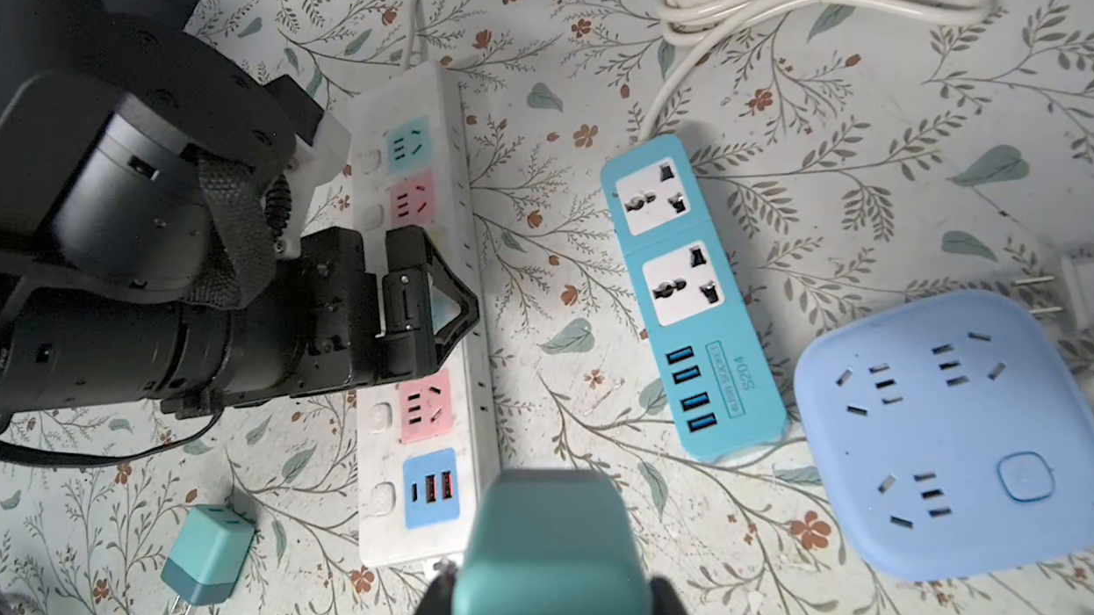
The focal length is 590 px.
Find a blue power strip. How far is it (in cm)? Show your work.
Position in the image: (717, 379)
Endpoints: (646, 144), (740, 449)
Apparent size = sqrt((740 - 646)^2 + (449 - 144)^2) = 319 px
True size ≈ 15.7 cm
Distance = focal length * true size / apparent size = 590 * 15.7 / 319 = 29.0 cm
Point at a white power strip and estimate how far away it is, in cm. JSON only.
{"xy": [424, 423], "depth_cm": 33.1}
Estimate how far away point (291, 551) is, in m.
0.376
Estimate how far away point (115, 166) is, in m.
0.155
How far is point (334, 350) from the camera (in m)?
0.258
